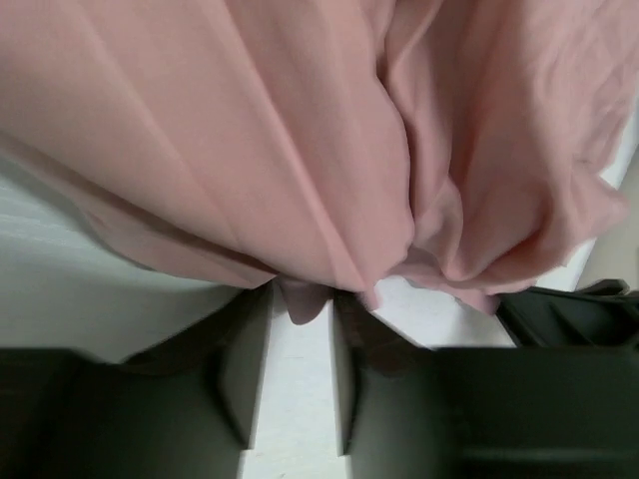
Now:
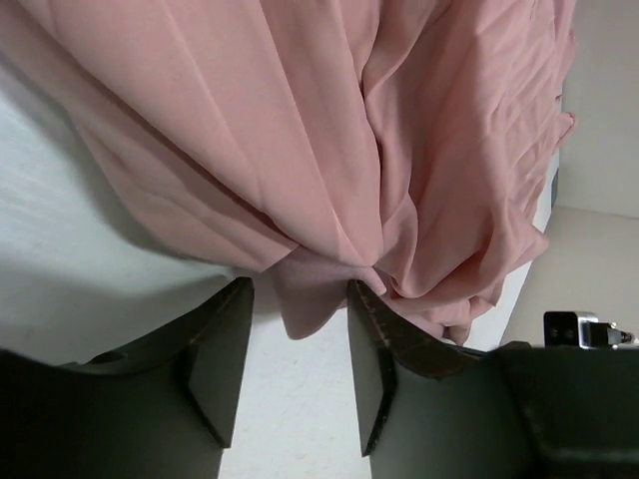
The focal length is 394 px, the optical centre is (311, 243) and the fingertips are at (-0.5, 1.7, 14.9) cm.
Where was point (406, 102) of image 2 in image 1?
[442, 63]
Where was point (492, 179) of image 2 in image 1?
[547, 155]
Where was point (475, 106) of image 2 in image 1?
[520, 69]
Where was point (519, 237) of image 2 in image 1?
[587, 212]
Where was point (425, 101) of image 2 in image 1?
[465, 59]
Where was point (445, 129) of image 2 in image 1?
[486, 99]
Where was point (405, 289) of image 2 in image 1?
[450, 274]
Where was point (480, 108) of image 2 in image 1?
[527, 70]
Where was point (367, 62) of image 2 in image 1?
[390, 25]
